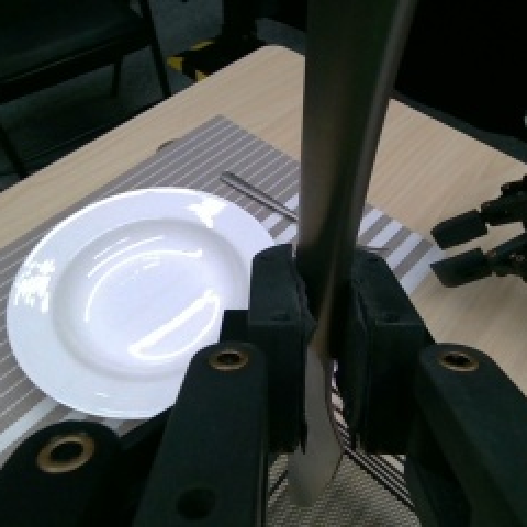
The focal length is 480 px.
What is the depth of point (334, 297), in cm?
9.3
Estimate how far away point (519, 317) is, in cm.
40.3
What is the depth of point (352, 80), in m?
0.06
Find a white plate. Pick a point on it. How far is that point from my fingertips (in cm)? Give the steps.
Where the fingertips would meet: pixel (317, 295), depth ≈ 11.4 cm
White plate: pixel (132, 277), depth ≈ 40.5 cm
Ahead = object depth − fingertip depth = 40.5 − 11.4 = 29.1 cm
Right of the fingertips ≈ -13.2 cm
Down from the fingertips ≈ 0.4 cm
Total distance = √(ahead² + right² + down²) = √(29.1² + (-13.2)² + 0.4²) = 32.0 cm
